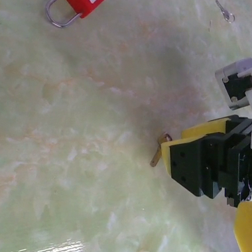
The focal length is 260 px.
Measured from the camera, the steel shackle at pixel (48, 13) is 252 mm away.
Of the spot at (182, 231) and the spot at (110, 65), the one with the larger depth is the spot at (182, 231).
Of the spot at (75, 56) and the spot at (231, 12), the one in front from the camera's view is the spot at (75, 56).
